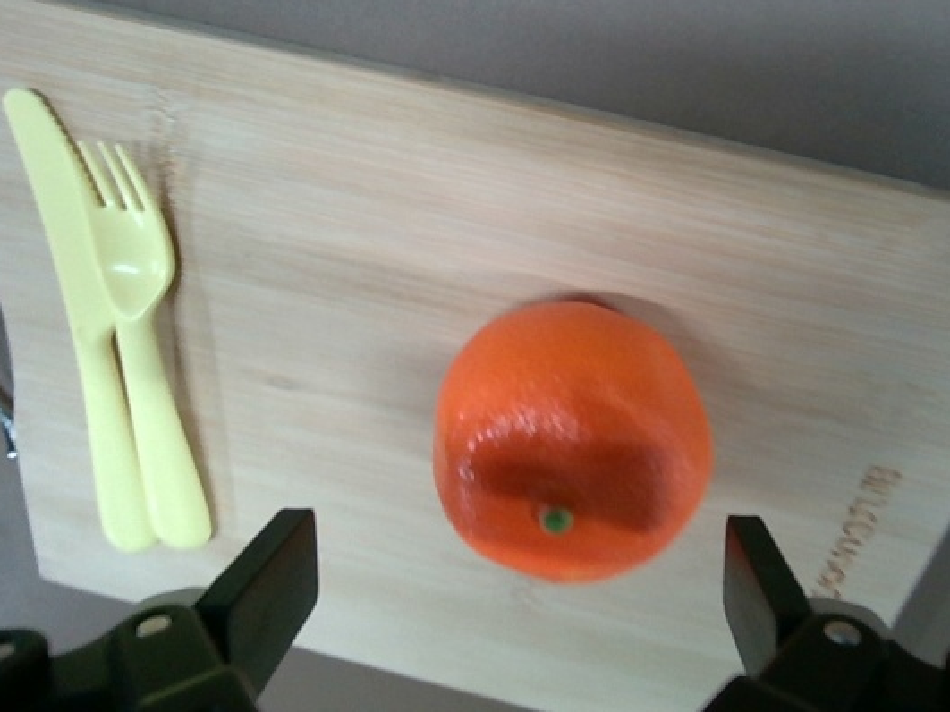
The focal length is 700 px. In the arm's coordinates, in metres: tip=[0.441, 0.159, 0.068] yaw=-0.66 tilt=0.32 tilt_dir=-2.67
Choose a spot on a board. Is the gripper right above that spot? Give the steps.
Board: at (346, 285)
Spot straight below the gripper: (529, 525)
Gap right in the picture ≈ -0.066 m
Gap up in the picture ≈ 0.043 m
Picture right, in the arm's axes = (cos(yaw), sin(yaw)) = (cos(-0.66), sin(-0.66)) = (0.790, -0.613)
Picture up, in the arm's axes = (-sin(yaw), cos(yaw)) = (0.613, 0.790)
Move = gap right · picture right + gap up · picture up = -0.066 · (0.790, -0.613) + 0.043 · (0.613, 0.790) = (-0.026, 0.074) m
New position = tip + move = (0.441, 0.159) + (-0.026, 0.074) = (0.415, 0.233) m
Distance to move = √((-0.026)² + 0.074²) = 0.078 m
Lined up (within 0.02 m)? 0.078 ≥ 0.02, so no
